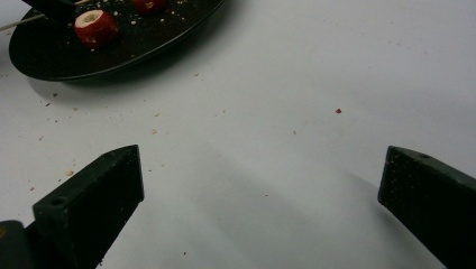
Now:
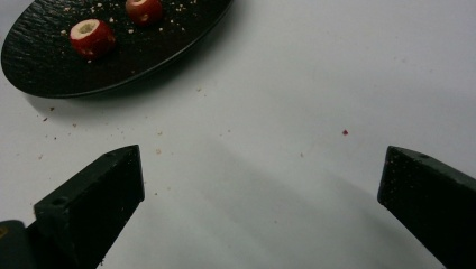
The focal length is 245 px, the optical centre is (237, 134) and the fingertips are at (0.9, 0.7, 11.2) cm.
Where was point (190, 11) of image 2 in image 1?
[190, 3]
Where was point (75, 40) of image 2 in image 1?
[79, 28]
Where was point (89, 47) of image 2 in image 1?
[92, 36]
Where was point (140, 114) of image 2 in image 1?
[139, 98]
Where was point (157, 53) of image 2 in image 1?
[157, 40]
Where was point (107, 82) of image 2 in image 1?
[107, 65]
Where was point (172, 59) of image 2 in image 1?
[171, 43]
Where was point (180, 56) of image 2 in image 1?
[178, 40]
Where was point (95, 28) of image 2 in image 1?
[99, 17]
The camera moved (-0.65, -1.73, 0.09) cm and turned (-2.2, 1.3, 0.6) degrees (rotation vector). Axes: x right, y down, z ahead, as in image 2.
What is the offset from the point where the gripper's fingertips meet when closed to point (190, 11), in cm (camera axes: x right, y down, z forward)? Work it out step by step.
Same point in image 1: (190, 3)
Lens distortion: small
Corrected for the turn = (190, 3) rotated by (2.2, -1.3, -0.6) degrees = (182, -9)
Shift in y = -9 - 11 = -20 px
Pixels from centre = -9 - 134 = -143 px
Depth = (focal length * move down - pixels from centre * move ahead) / shift = (245 * (-1.73) - (-143) * 0.09) / (-20) = (-423.85 - (-12.87)) / (-20) = -410.98 / (-20) = 20.5 cm
Right of the camera = (x - centre x) * depth / focal length = (190 - 237) * 20.5 / 245 = -3.9 cm
Down from the camera = (y - centre y) * depth / focal length = (11 - 134) * 20.5 / 245 = -10.3 cm
From the fingertips = (right, down, depth) - fingertips = (-3.9, -10.3, 20.5) - (0.9, 0.7, 11.2) = (-4.8, -11.0, 9.3) cm
Would closing now pinch that exact spot? no
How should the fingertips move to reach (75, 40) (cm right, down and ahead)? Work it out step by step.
Same point in image 1: (79, 28)
Lens distortion: small
Corrected for the turn = (79, 28) rotated by (2.2, -1.3, -0.6) degrees = (67, 17)
Shift in y = 17 - 40 = -23 px
Pixels from centre = 17 - 134 = -117 px
Depth = (focal length * move down - pixels from centre * move ahead) / shift = (245 * (-1.73) - (-117) * 0.09) / (-23) = (-423.85 - (-10.53)) / (-23) = -413.32 / (-23) = 18.0 cm
Right of the camera = (x - centre x) * depth / focal length = (75 - 237) * 18.0 / 245 = -11.9 cm
Down from the camera = (y - centre y) * depth / focal length = (40 - 134) * 18.0 / 245 = -6.9 cm
From the fingertips = (right, down, depth) - fingertips = (-11.9, -6.9, 18.0) - (0.9, 0.7, 11.2) = (-12.8, -7.6, 6.8) cm
Would closing now pinch that exact spot? no
